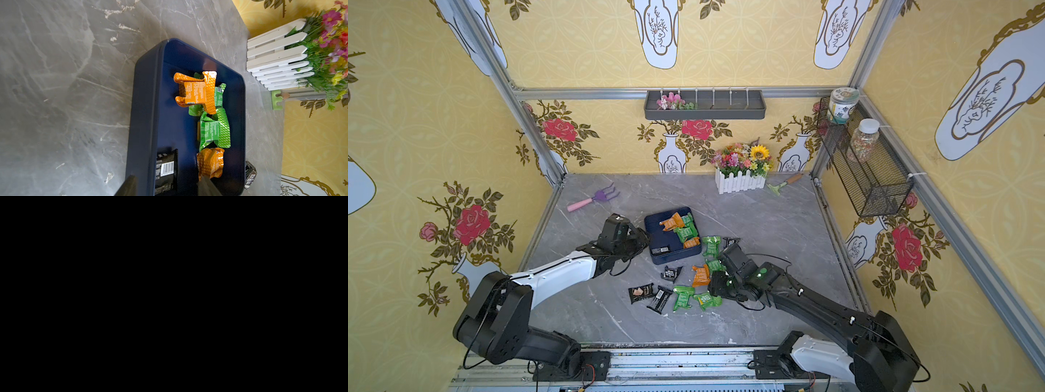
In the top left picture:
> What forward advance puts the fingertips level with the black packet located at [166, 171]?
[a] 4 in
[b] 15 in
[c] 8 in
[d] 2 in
[d]
